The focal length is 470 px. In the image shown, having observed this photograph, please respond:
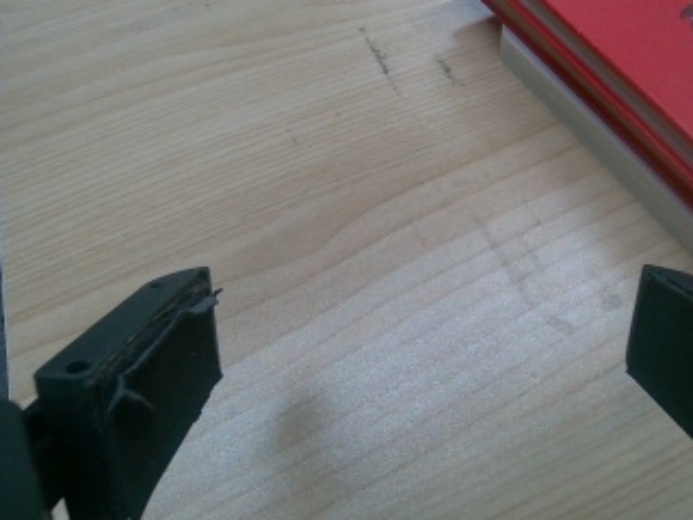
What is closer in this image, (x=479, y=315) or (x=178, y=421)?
(x=178, y=421)

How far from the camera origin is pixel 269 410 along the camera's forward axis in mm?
130

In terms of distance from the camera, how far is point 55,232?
0.550 feet

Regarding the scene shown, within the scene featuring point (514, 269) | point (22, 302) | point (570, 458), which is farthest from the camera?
point (22, 302)

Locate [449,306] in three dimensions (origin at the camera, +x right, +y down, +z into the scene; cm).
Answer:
(3.0, 1.3, 13.4)

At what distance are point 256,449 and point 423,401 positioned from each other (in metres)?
0.05

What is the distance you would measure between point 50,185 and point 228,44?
0.09 metres

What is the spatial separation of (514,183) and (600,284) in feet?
0.14

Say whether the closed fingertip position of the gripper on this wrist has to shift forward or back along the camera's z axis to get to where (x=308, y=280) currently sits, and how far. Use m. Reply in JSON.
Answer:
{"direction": "forward", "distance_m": 0.032}

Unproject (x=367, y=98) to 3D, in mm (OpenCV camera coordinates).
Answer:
(8, -60, 175)

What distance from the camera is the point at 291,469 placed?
122 mm

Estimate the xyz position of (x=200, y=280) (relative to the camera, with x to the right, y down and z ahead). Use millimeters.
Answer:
(-27, 4, 89)

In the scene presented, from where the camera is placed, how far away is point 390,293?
139 mm

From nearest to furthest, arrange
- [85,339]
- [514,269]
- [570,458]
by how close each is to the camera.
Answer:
1. [85,339]
2. [570,458]
3. [514,269]

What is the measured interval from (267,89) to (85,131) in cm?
7.3

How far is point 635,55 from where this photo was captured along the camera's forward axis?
4.93 inches

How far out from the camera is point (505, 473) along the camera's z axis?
0.11m

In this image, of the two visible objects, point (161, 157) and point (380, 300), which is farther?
point (161, 157)

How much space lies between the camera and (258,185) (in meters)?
0.16

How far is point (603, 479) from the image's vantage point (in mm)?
110

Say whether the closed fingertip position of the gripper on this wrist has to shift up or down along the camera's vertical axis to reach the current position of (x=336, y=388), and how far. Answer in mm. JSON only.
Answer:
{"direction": "down", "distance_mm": 28}

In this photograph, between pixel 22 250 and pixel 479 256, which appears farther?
pixel 22 250

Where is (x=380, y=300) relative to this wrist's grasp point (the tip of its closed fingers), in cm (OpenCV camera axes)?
(-0.6, 0.4, 2.6)

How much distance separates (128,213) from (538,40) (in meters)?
0.15

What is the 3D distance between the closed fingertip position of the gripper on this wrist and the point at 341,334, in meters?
0.03

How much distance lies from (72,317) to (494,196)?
0.14m

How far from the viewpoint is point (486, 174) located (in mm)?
153
